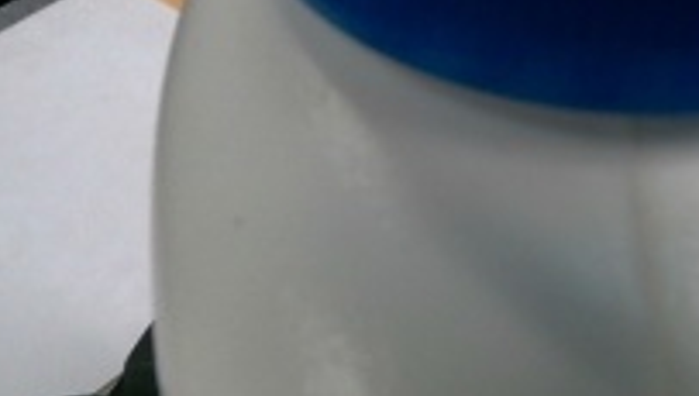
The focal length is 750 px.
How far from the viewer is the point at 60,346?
11.79 inches

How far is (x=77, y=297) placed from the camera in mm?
314

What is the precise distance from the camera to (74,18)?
430 millimetres

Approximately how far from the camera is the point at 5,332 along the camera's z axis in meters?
0.304

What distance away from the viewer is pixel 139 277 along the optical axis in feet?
1.052

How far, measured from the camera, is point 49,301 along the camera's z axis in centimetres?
31.3

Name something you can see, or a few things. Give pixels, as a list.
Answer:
- white bottle [597, 380]

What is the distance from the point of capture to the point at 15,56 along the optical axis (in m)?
0.412

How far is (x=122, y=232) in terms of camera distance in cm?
33.6
